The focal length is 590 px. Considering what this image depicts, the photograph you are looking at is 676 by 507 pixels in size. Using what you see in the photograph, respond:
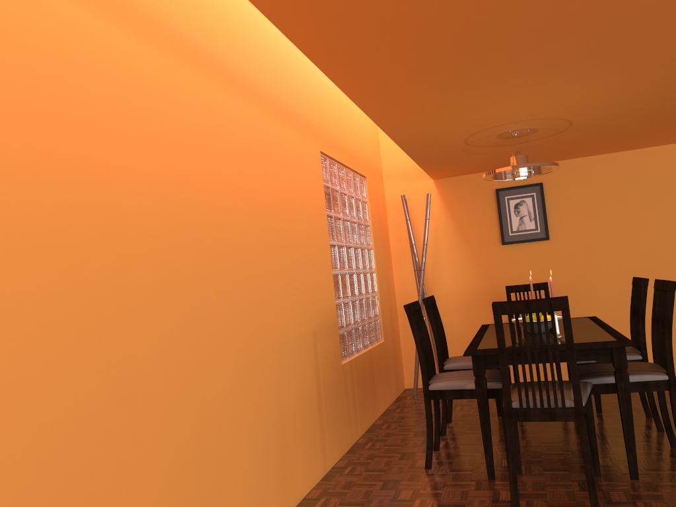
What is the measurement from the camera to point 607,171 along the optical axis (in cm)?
449

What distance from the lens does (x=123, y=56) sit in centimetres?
171

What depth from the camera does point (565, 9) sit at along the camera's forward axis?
1.83m

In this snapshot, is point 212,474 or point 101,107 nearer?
point 101,107

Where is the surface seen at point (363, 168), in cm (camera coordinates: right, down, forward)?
(19, -64, 438)

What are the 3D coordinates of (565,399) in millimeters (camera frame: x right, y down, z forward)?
(871, 560, 2243)

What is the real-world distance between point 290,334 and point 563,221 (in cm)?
282

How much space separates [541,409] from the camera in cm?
226

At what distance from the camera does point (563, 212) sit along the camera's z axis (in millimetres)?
4576

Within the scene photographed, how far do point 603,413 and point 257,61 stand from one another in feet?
9.22

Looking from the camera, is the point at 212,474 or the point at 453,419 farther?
the point at 453,419

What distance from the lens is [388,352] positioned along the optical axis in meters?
4.48

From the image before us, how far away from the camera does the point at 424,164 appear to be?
13.7ft

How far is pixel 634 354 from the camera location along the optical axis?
10.2ft

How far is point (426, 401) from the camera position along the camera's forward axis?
2846mm

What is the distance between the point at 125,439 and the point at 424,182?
12.4 ft

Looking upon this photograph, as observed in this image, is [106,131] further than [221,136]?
No

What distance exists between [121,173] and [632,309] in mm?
2898

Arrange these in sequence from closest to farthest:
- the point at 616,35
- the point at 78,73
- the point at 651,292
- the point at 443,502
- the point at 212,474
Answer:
the point at 78,73 < the point at 212,474 < the point at 616,35 < the point at 443,502 < the point at 651,292

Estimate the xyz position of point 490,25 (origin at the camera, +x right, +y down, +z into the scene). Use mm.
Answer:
(495, -739, 1896)

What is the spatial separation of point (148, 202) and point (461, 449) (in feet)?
7.07

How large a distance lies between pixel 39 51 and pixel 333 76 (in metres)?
1.09

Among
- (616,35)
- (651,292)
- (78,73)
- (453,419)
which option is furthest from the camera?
(651,292)
